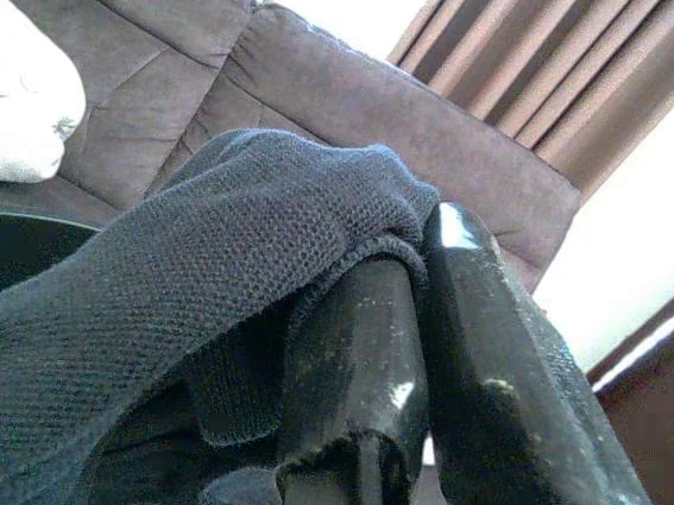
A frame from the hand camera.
[request] Give me the depth of the dark garment seen at (206, 265).
[reply] 6.1 cm
[request] Guess how far pixel (502, 322) is from the lens.
[reply] 6.1 cm
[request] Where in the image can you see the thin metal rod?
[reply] thin metal rod not found
